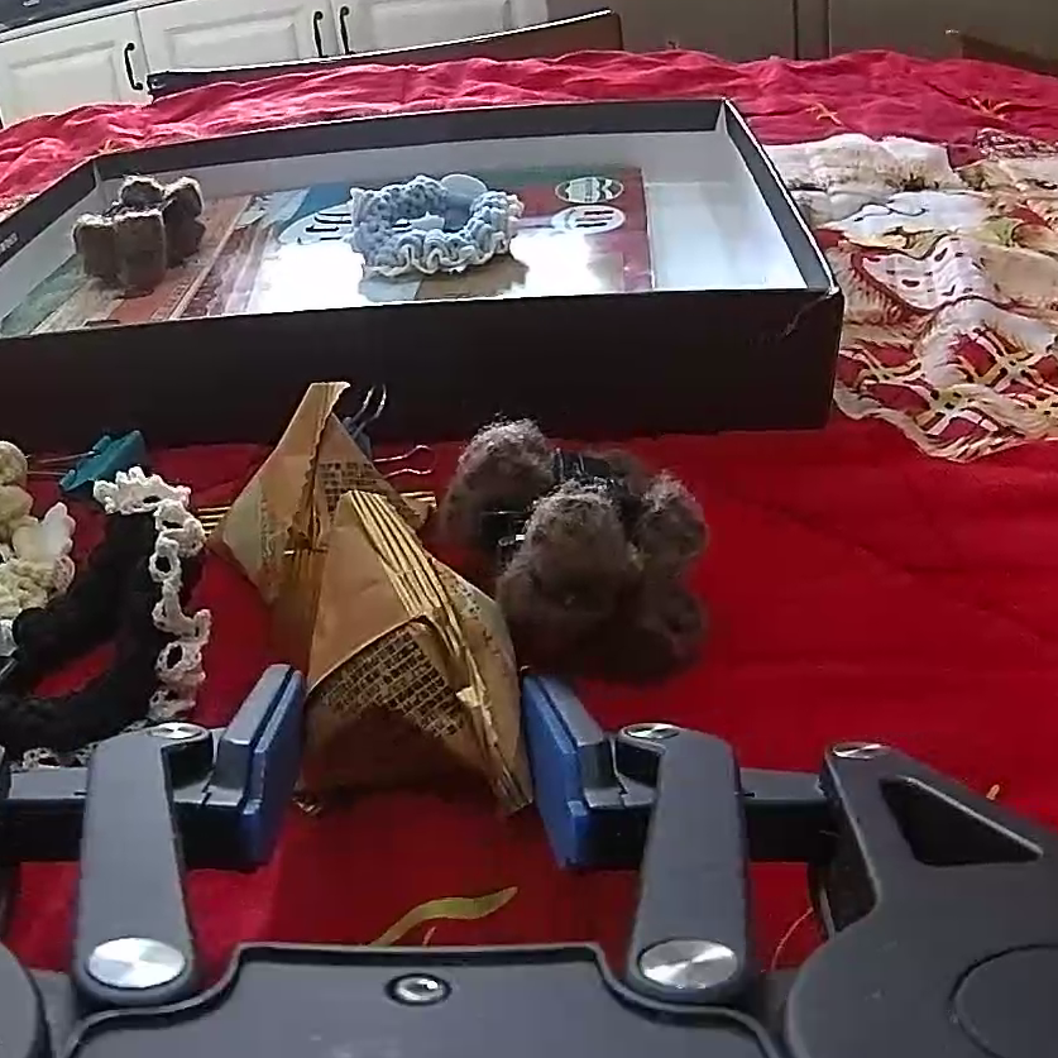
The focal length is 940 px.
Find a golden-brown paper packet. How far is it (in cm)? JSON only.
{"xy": [411, 655], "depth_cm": 13.4}
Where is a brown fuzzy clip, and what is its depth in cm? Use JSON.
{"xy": [587, 546], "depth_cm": 17.0}
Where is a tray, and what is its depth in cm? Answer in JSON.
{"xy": [559, 324], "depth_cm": 23.4}
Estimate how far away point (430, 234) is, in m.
0.34
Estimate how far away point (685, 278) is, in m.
0.31
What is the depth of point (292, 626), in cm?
18.8
